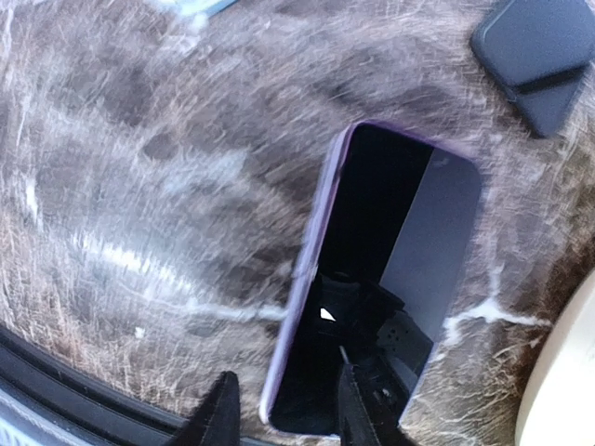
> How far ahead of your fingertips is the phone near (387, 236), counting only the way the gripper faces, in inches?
2.2 inches
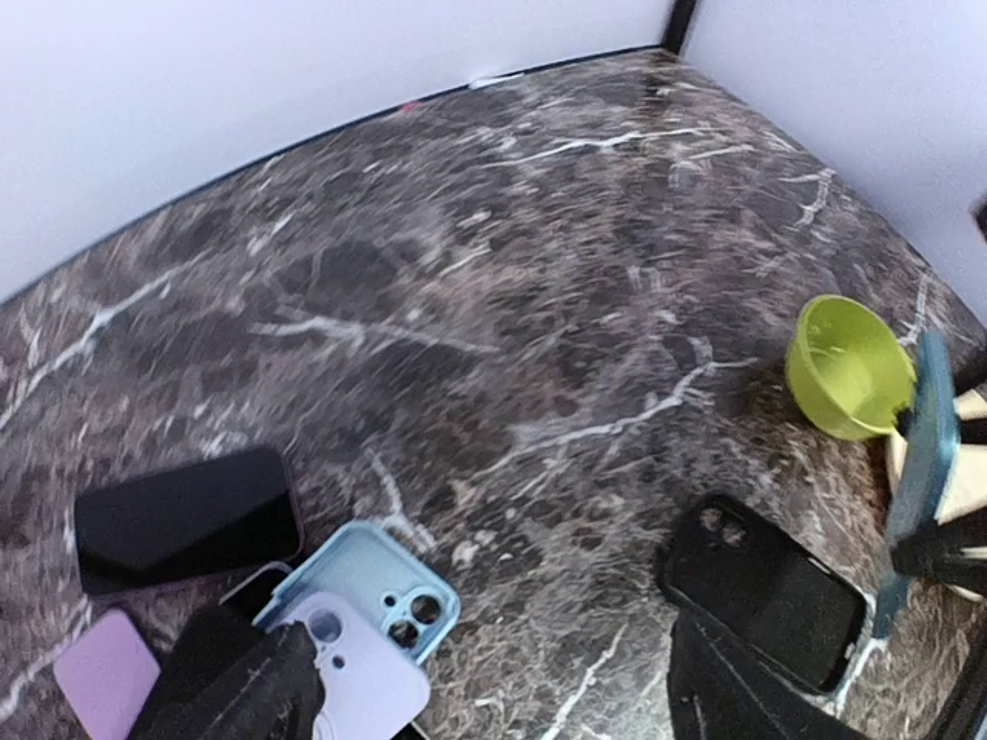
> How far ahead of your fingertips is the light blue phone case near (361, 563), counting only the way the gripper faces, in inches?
5.1 inches
